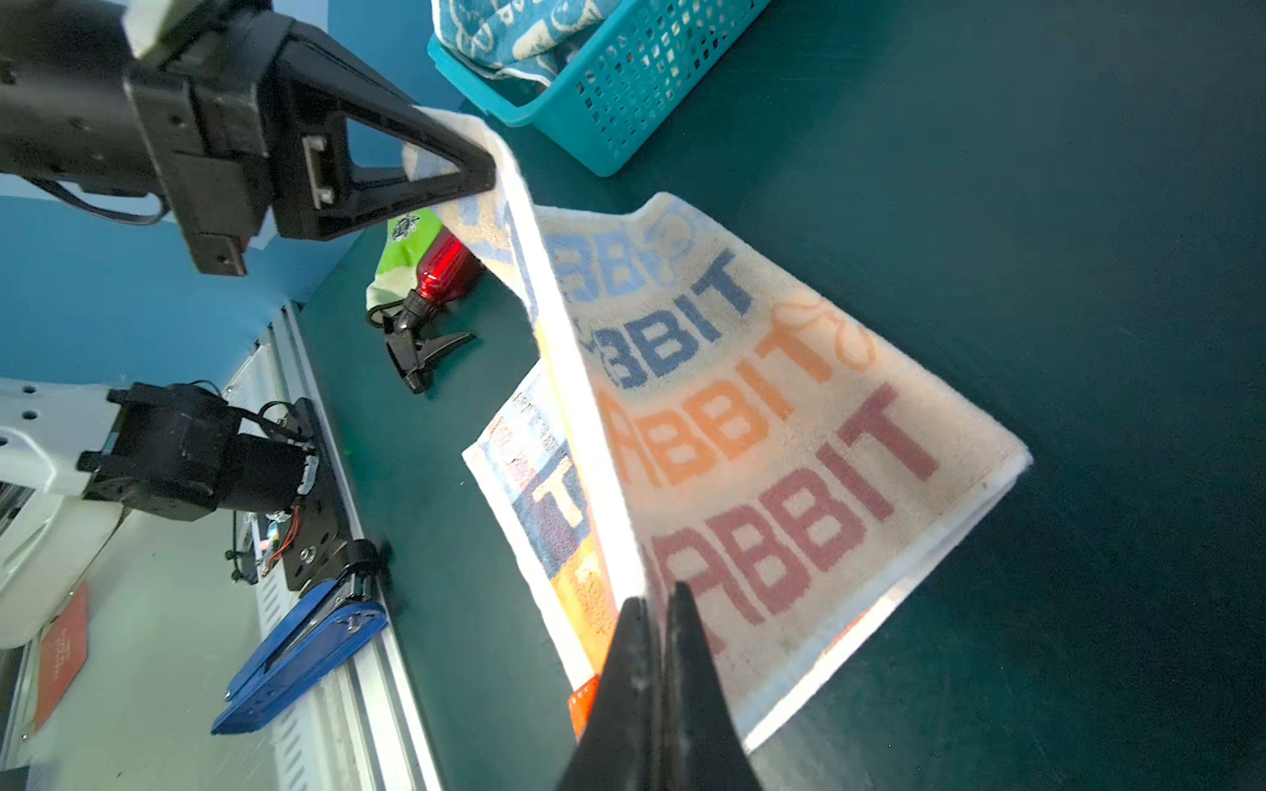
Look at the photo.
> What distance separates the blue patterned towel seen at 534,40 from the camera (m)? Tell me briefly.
I'd estimate 0.418 m.
